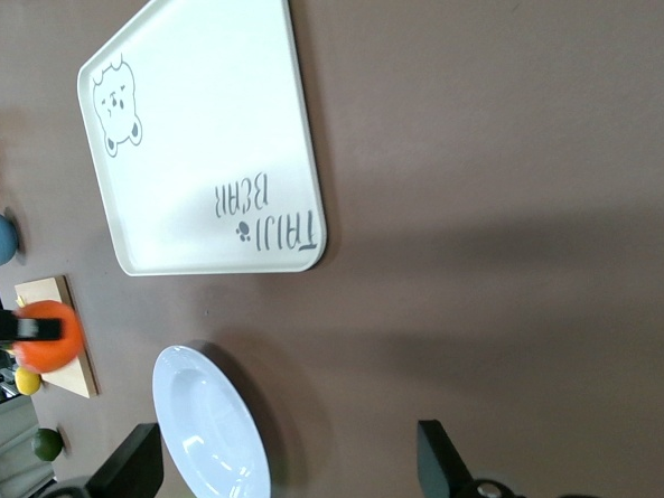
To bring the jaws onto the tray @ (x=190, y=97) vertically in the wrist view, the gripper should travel 19.6 cm up.
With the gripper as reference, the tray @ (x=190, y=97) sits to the left.
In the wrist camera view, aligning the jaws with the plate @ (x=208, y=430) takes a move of 12.3 cm left and 18.1 cm down.
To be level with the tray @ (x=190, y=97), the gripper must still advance 27.8 cm.
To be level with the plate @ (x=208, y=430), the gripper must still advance 35.4 cm.
